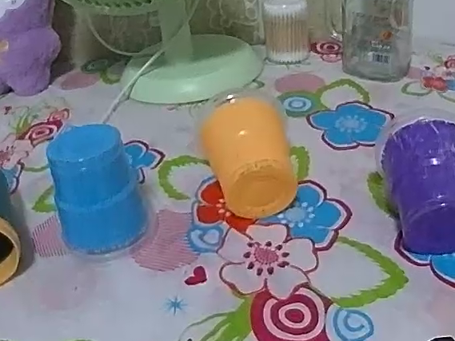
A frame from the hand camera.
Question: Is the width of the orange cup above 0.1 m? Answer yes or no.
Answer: no

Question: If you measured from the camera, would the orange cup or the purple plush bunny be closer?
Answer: the orange cup

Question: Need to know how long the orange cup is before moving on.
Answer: approximately 0.094 m

